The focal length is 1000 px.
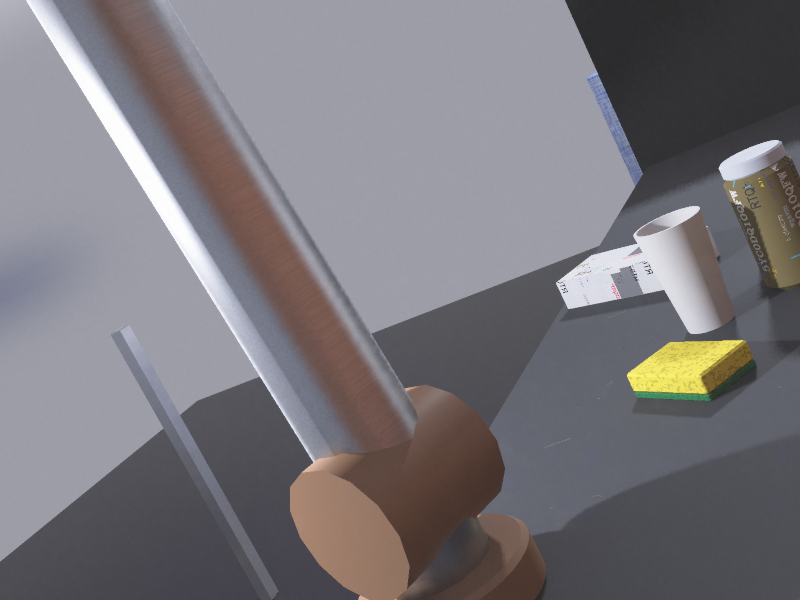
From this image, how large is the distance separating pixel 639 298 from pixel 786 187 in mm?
274

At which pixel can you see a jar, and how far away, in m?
(767,209), 0.937 m

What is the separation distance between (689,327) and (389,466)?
463mm

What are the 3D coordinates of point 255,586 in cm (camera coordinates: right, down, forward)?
(-46.1, 91.3, 317.3)

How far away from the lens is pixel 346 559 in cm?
64.8

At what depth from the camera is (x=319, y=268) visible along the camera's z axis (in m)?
0.639

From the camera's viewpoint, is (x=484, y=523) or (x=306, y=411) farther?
(x=484, y=523)

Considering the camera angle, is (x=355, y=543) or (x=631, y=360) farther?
(x=631, y=360)

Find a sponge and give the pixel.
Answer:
[692,370]

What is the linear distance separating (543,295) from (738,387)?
175.05 inches

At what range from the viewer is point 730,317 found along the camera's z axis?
0.962 m

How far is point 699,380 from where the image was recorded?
80.7cm

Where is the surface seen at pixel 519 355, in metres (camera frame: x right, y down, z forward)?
(0.530, 0.246, 4.413)

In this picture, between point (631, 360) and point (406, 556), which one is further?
point (631, 360)

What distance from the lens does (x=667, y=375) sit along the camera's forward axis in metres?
0.839

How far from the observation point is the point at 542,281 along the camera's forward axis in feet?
18.176

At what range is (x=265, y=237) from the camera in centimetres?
62.0

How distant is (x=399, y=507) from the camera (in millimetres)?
607

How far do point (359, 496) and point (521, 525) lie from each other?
13.6 centimetres
